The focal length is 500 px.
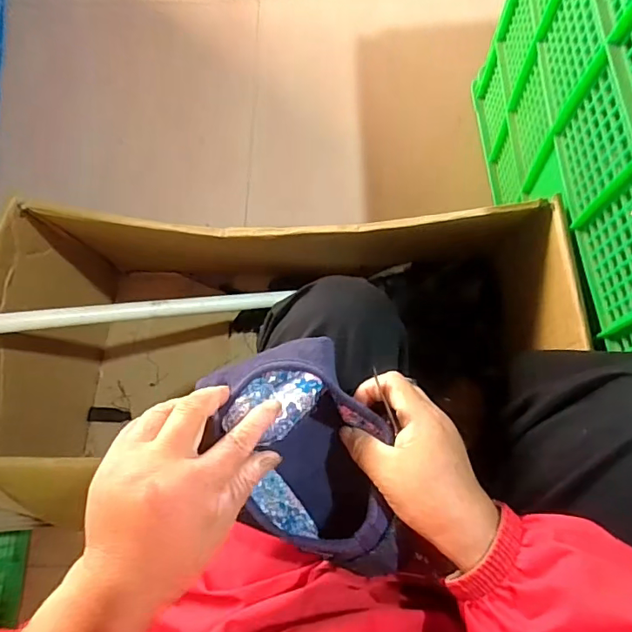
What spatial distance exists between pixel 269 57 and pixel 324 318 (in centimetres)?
89.3

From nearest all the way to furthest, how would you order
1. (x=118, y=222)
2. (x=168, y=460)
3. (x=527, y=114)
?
(x=168, y=460) < (x=118, y=222) < (x=527, y=114)

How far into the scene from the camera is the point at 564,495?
0.40 metres

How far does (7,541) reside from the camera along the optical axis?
0.77m

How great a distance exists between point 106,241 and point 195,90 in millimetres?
505

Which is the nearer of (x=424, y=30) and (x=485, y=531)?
(x=485, y=531)

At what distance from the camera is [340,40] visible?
1115mm

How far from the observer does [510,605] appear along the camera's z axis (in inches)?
11.85

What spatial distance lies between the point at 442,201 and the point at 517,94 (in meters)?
0.22

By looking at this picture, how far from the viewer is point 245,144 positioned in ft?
3.44

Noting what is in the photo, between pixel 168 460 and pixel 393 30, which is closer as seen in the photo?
pixel 168 460

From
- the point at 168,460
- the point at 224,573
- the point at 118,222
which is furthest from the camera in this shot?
the point at 118,222

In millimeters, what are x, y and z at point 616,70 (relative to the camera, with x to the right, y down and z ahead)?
(317, -258, 527)

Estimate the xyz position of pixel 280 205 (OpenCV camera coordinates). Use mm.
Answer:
(-70, -218, 989)

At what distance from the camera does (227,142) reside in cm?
104.9

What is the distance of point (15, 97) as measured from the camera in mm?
1053

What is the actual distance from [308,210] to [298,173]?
0.307ft

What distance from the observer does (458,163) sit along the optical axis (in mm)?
989

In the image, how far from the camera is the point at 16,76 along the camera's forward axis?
3.562 feet

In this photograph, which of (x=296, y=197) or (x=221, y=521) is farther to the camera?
(x=296, y=197)

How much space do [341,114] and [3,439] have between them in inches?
33.37

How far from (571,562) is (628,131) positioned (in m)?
0.44

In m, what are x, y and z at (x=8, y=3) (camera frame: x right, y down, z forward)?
(-0.719, -0.729, 1.167)
